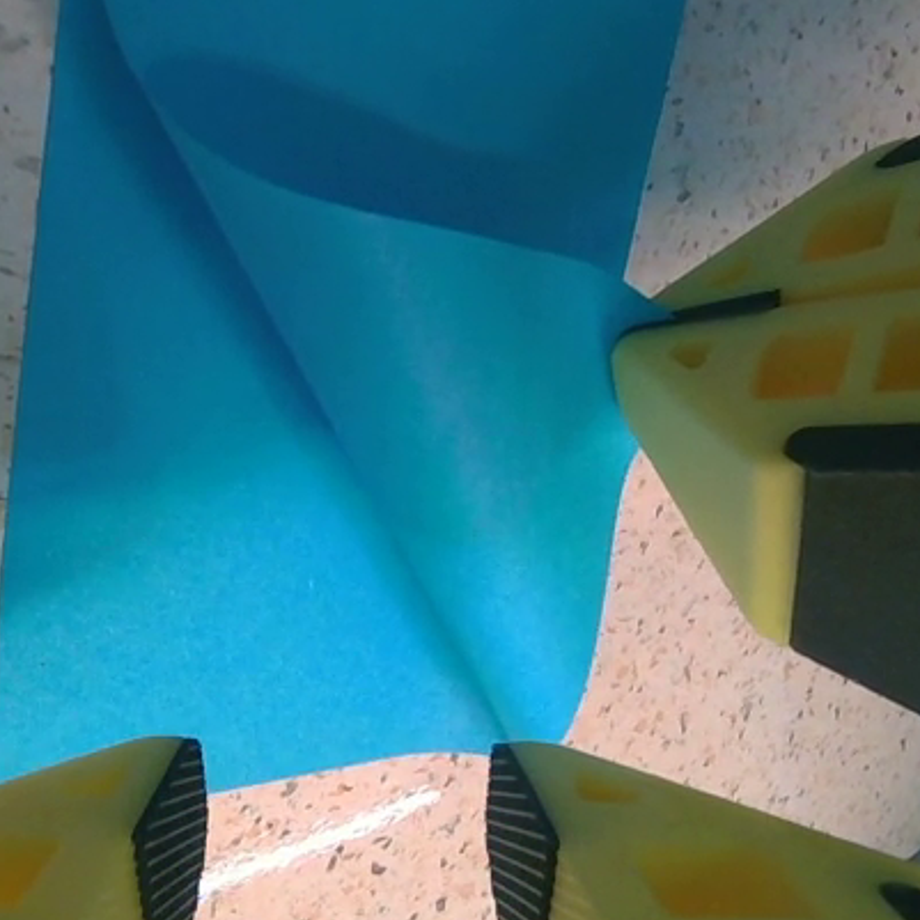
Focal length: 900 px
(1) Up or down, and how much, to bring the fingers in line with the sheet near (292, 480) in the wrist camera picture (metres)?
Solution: Up 0.011m
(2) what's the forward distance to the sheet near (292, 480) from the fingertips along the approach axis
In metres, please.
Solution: Around 0.046m
